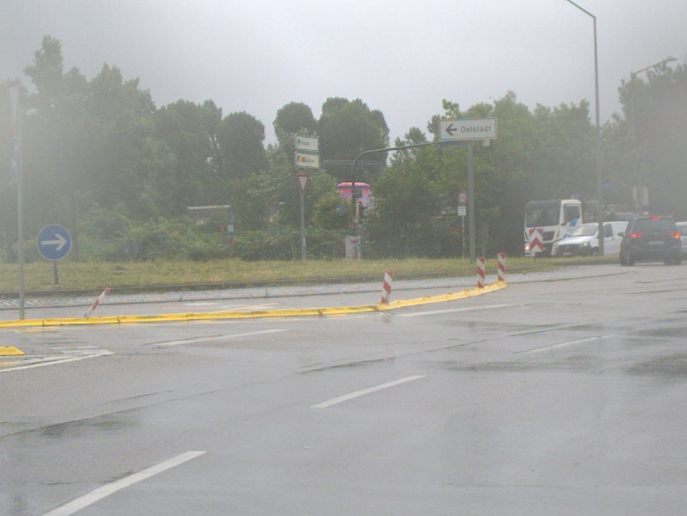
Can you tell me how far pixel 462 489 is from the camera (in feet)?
150

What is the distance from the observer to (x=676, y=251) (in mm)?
69108

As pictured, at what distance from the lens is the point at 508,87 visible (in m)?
45.5

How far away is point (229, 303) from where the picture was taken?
32.3 metres

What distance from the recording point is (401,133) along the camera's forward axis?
4564cm

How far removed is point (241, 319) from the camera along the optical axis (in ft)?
92.8

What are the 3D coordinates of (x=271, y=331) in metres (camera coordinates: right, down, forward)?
(-0.86, 0.87, 25.22)

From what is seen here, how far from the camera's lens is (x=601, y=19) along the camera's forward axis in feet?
148

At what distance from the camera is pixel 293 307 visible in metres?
31.1

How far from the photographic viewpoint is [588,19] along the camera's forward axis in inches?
1784

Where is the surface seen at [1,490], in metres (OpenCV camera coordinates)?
(-3.38, 2.27, 20.94)

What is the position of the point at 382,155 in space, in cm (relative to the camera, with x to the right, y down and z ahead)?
(84, -219, 4575)
